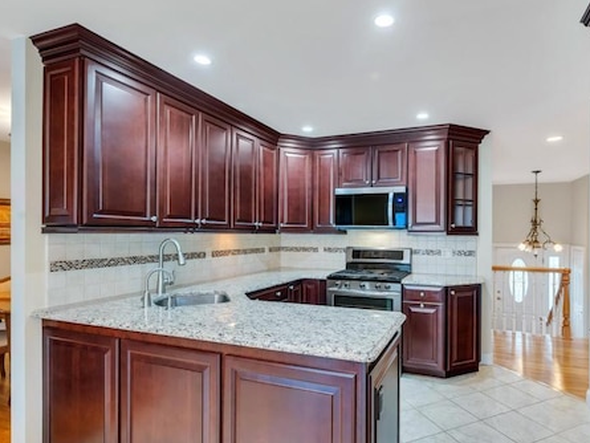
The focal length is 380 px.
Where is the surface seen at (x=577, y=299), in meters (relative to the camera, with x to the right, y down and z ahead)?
(5.08, 1.40, 6.30)

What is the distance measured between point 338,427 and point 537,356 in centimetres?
373

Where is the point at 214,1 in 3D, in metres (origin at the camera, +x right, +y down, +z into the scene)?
(-0.37, -1.05, 1.92)

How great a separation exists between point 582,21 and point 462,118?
1.82 meters

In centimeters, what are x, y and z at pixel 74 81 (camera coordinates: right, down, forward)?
(-121, -78, 234)

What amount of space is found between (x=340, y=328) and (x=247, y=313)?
2.01ft

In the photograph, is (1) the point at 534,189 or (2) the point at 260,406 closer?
(2) the point at 260,406

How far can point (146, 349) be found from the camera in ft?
6.66

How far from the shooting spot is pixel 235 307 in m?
2.40

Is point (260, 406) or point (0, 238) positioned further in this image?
point (0, 238)

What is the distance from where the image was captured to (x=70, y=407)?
2322 millimetres

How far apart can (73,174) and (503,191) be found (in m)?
8.25

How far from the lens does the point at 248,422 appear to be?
1722 millimetres

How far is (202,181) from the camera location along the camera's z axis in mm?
3193

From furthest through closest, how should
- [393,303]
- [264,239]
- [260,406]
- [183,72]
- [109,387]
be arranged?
[264,239] > [393,303] > [183,72] > [109,387] > [260,406]

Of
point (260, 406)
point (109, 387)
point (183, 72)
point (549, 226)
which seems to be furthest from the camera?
point (549, 226)

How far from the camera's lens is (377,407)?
1590 millimetres

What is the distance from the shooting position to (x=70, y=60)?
2.35 m

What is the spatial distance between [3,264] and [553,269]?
7.67 metres

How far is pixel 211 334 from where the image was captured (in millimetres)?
1799

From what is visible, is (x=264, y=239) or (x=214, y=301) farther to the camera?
(x=264, y=239)

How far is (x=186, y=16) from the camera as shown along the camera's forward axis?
2.07 m

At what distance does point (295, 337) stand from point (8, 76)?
9.67ft
